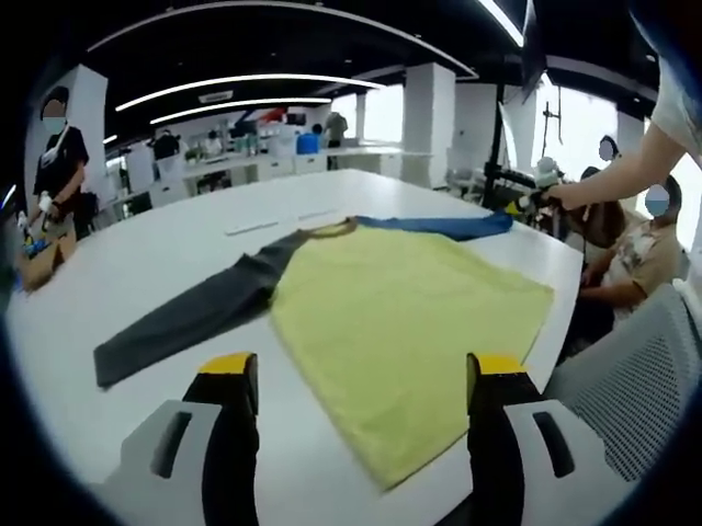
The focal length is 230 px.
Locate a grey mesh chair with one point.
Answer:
(626,382)

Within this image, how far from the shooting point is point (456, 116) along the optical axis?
3944mm

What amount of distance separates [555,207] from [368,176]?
2.627 ft

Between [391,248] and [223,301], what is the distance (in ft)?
0.935

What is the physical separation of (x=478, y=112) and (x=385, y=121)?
215.9 centimetres

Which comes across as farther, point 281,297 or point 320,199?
point 320,199

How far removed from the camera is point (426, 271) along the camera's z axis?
0.349 metres

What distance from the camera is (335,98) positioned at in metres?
5.429

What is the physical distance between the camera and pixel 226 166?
2059mm

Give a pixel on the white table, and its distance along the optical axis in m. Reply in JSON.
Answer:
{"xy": [165, 263], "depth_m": 0.348}

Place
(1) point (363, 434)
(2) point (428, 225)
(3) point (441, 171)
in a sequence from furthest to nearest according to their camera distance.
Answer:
(3) point (441, 171) → (2) point (428, 225) → (1) point (363, 434)

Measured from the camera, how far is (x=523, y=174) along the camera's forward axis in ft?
2.019

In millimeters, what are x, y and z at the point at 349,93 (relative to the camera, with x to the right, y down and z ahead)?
(-310, -4456, 5114)

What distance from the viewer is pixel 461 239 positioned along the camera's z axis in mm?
461

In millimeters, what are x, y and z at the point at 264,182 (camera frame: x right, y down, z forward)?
(-436, -349, 954)

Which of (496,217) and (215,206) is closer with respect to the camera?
(496,217)

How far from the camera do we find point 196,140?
4034 millimetres

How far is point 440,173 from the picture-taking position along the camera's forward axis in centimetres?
393.5

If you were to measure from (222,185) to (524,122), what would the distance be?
5.963 metres

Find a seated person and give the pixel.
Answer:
(643, 252)
